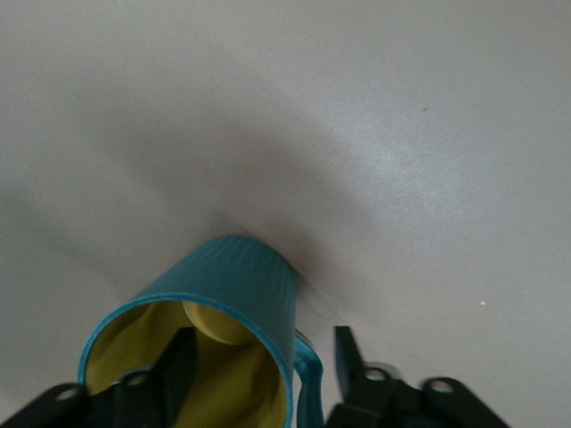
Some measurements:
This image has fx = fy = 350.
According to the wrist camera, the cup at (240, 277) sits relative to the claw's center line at three centimetres up.
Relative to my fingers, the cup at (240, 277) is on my left.
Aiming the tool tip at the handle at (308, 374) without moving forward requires two centimetres right and four centimetres down.
